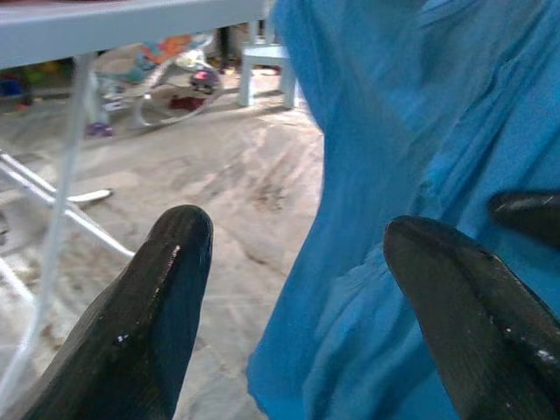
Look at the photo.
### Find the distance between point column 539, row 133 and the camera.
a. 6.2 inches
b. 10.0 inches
a

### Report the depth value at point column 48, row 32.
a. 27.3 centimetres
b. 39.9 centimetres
b

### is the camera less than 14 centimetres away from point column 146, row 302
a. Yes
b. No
a

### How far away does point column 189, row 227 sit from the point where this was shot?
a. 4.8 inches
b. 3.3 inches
b

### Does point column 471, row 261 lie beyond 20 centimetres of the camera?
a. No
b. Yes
a

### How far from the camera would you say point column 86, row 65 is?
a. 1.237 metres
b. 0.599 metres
b

